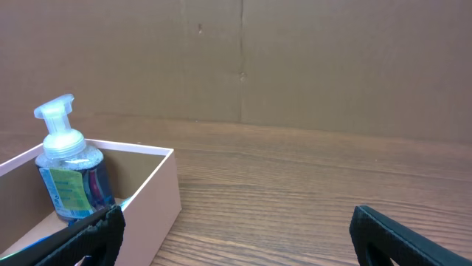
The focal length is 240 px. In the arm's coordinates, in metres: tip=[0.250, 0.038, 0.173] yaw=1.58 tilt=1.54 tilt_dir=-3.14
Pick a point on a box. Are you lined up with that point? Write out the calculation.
Box: at (140, 163)
Going straight down, the gripper lands: below the picture
Offset right in the picture ≈ -0.131 m
Offset up in the picture ≈ 0.211 m
Picture right, in the arm's axes = (cos(yaw), sin(yaw)) = (cos(1.58), sin(1.58)) = (-0.009, 1.000)
Picture up, in the arm's axes = (-sin(yaw), cos(yaw)) = (-1.000, -0.009)
Move = offset right × picture right + offset up × picture up = -0.131 × (-0.009, 1.000) + 0.211 × (-1.000, -0.009) = (-0.210, -0.133) m
New position = tip + move = (0.250, 0.038) + (-0.210, -0.133) = (0.040, -0.095) m
Length of the move = √((-0.210)² + (-0.133)²) = 0.249 m
Lined up (within 0.02 m)? 0.249 ≥ 0.02, so no
